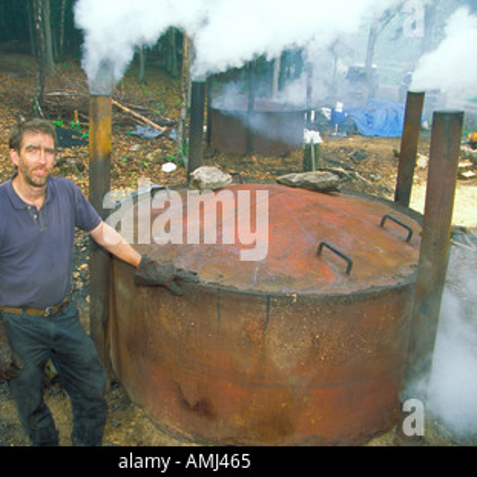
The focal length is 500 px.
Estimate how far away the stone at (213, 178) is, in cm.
443.4
